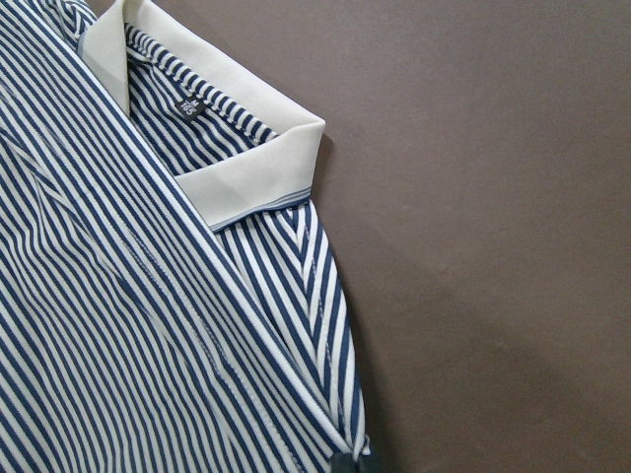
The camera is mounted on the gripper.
* **depth reading for the surface at 616,96:** 203 millimeters
* **depth reading for the surface at 347,355:** 191 millimeters
* **the surface at 428,19 distance from viewpoint:** 237 millimeters
* **lens-to-surface at 230,169 distance:** 235 millimeters
* **farther target (the surface at 470,50, the surface at 215,331):** The surface at 470,50
* **distance between the surface at 150,274 and the surface at 347,355:** 95 millimeters
* **the surface at 150,274 distance from lens:** 206 millimeters
